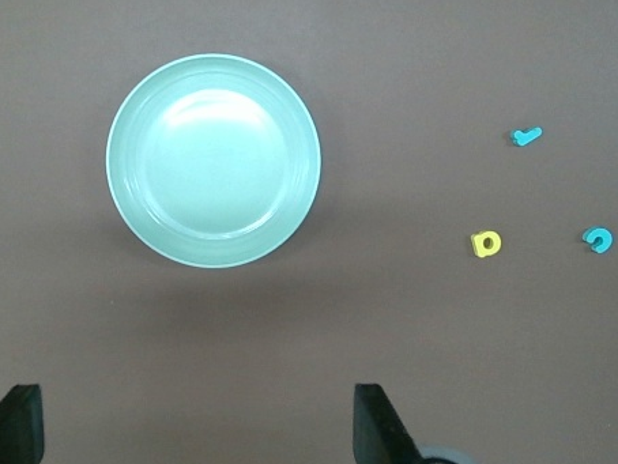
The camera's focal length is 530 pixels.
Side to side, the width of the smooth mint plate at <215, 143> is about 19.6cm.
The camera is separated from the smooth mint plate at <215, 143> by 50.3cm.
